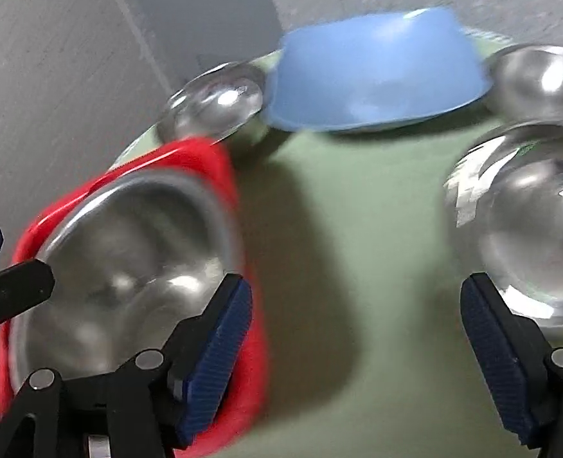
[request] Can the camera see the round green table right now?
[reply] yes
